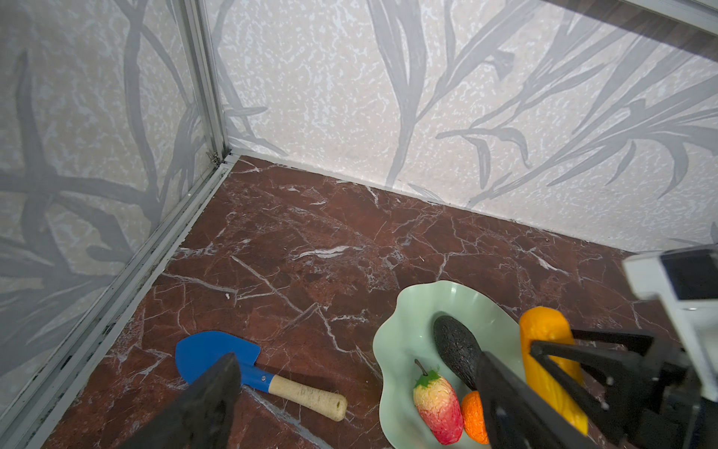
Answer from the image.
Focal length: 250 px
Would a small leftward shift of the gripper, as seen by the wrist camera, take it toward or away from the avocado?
away from
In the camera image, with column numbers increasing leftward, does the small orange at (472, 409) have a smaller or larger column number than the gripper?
smaller
